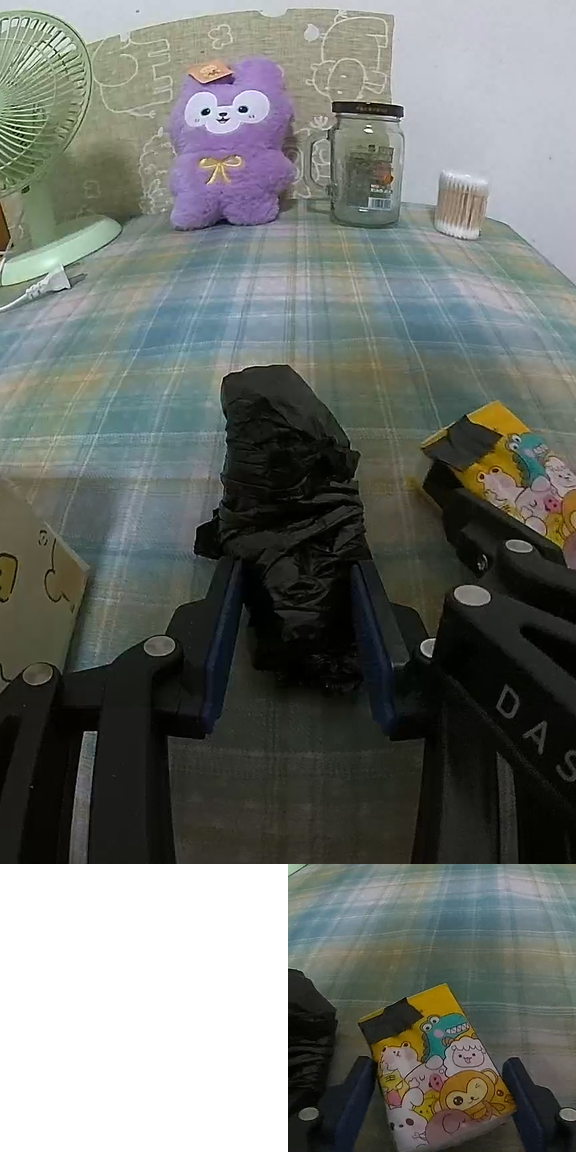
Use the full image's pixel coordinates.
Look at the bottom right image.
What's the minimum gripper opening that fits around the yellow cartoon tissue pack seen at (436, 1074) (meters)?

0.048 meters

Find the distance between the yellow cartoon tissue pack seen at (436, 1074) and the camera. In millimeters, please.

104 millimeters

